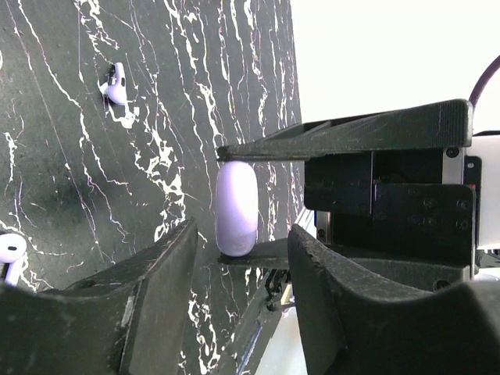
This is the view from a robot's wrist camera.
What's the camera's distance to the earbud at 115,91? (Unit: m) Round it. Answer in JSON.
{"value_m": 0.22}
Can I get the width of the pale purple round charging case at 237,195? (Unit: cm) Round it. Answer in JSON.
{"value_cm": 2}
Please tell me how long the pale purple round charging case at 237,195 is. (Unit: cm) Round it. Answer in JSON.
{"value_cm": 5}
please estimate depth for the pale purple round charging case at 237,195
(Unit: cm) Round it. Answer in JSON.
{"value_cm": 14}
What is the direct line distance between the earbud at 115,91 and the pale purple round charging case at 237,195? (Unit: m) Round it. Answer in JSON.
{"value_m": 0.15}
